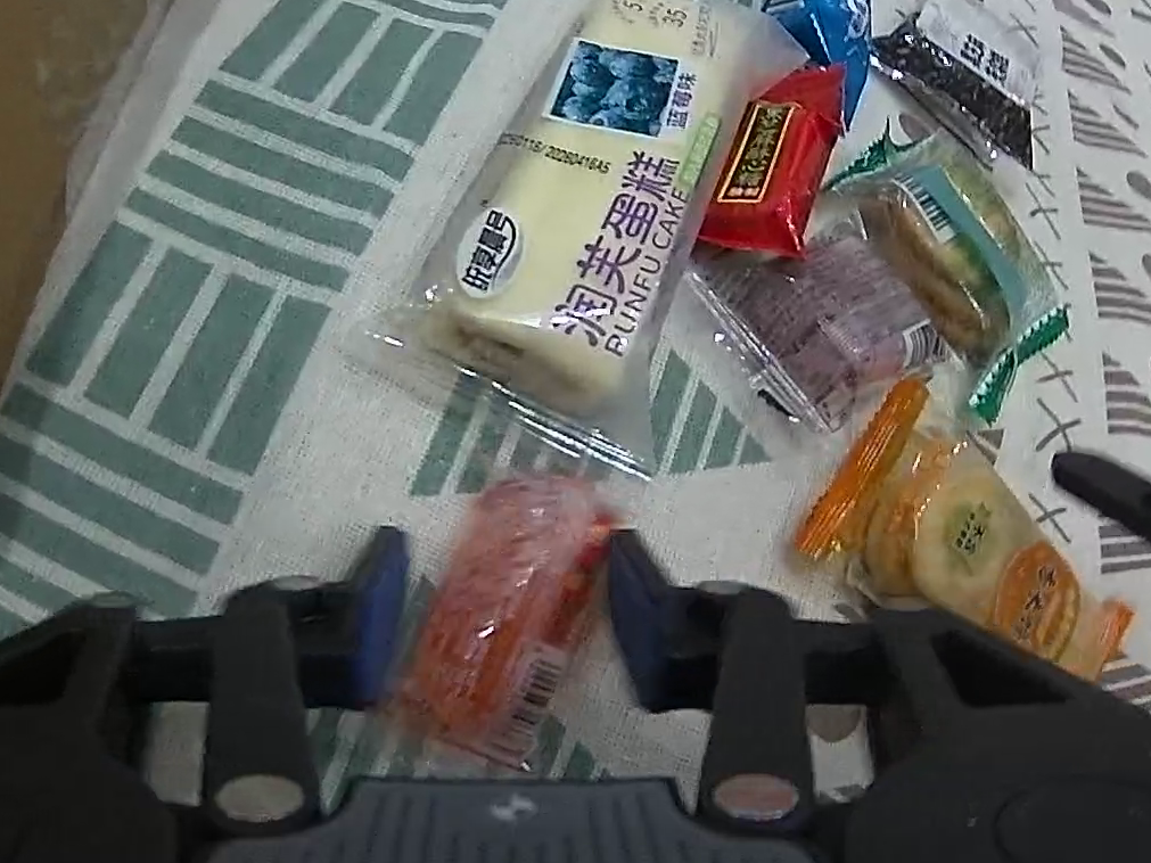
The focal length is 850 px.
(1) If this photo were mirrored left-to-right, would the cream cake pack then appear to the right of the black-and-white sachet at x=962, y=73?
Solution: Yes.
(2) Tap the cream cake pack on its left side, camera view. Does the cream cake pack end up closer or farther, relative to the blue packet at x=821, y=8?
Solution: Closer.
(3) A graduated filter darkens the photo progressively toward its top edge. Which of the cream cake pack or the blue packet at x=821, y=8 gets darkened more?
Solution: The blue packet.
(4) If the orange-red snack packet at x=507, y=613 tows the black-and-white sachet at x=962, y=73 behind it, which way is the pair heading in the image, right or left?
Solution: Left.
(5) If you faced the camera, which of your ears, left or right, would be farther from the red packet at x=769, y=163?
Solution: Right.
